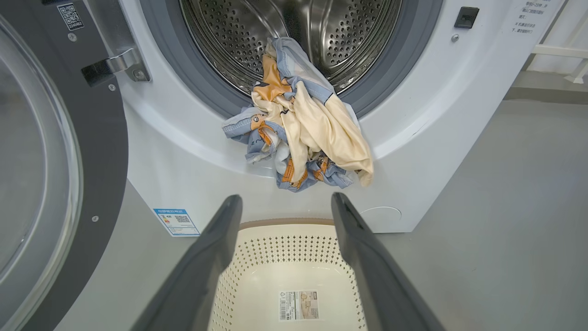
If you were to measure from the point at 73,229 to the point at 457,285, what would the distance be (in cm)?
62.5

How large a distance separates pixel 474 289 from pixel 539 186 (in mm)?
457

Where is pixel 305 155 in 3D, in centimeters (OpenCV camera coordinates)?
(1.8, -0.5, 30.7)

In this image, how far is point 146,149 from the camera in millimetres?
331

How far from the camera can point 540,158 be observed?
71.9 cm

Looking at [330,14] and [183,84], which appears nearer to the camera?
[183,84]

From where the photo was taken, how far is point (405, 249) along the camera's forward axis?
0.502 metres

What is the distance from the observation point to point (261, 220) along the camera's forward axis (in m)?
0.419

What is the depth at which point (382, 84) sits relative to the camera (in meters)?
0.292

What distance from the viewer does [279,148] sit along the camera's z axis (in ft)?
1.028

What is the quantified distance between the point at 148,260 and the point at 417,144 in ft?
1.903

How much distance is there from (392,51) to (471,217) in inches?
20.33

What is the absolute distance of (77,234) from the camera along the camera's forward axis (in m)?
0.217

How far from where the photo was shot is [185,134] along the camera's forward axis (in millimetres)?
334

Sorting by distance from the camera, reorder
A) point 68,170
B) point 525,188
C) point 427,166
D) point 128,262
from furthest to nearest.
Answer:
point 525,188 → point 128,262 → point 427,166 → point 68,170

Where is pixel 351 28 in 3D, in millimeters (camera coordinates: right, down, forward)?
(147, -327, 556)

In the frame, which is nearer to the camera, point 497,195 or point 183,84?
point 183,84

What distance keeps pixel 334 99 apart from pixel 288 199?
0.210 meters

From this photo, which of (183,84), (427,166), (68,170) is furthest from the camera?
(427,166)

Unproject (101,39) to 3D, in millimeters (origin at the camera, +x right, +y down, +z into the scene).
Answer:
(-189, -120, 215)

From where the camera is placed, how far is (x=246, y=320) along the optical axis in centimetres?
40.7

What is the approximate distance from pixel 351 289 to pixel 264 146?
354 mm

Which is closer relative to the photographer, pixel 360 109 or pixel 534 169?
pixel 360 109
